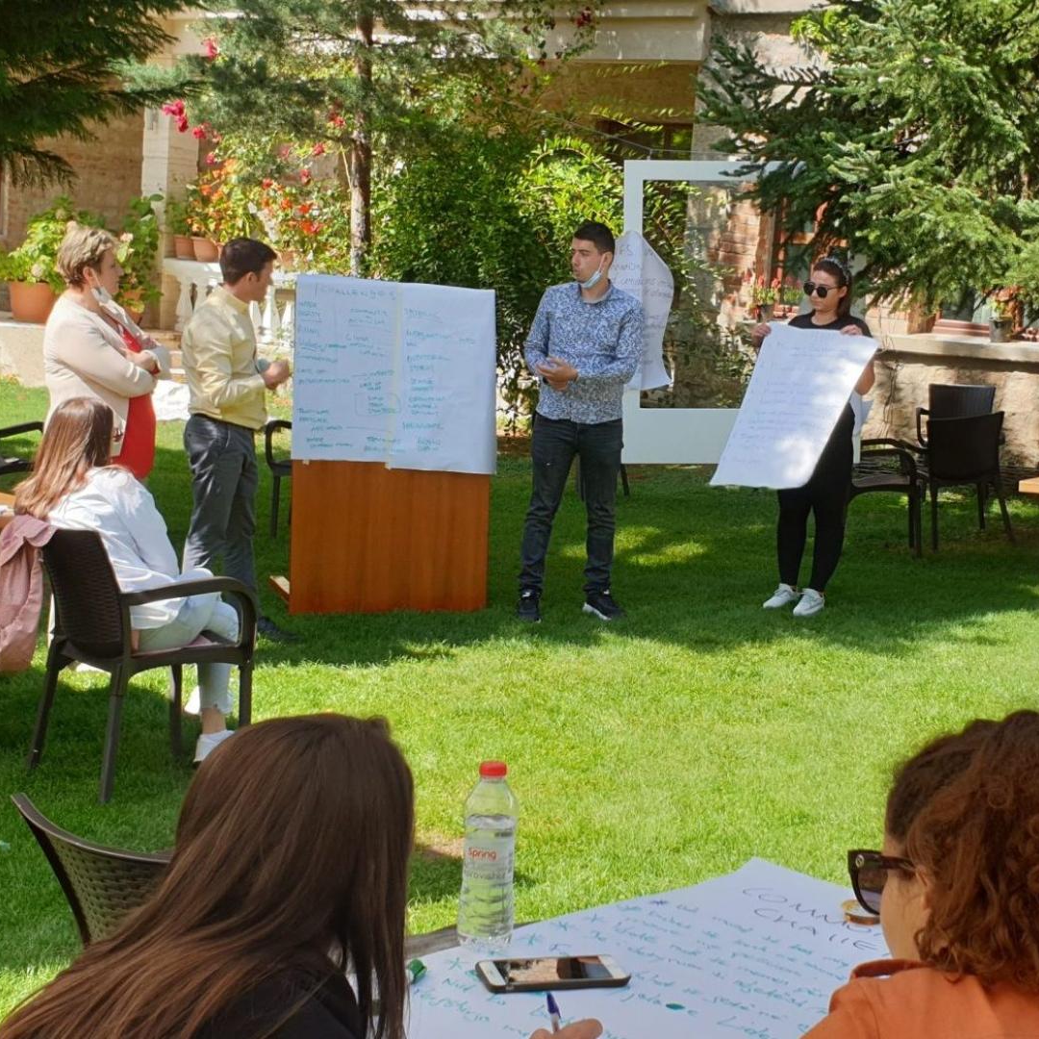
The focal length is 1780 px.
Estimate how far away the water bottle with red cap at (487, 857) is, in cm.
285.7
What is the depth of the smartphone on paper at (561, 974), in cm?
255.9
